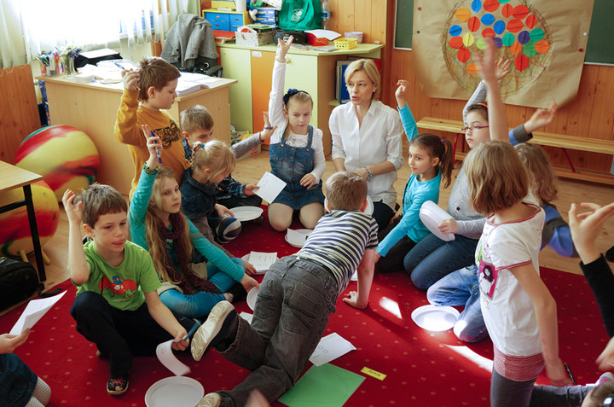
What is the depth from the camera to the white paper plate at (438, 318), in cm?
249.4
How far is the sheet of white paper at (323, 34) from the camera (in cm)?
459.2
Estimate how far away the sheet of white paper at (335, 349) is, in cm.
226.0
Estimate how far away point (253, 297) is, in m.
2.553
